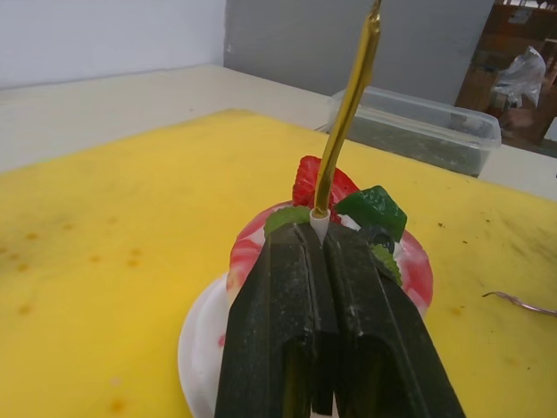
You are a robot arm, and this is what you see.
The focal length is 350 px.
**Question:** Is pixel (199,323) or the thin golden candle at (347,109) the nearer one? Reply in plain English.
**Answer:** The thin golden candle at (347,109), by the look of it.

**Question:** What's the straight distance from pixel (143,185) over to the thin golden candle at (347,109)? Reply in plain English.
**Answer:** Straight line: 9.9 in.

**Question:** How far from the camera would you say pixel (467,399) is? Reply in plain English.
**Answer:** 6.5 in or so.

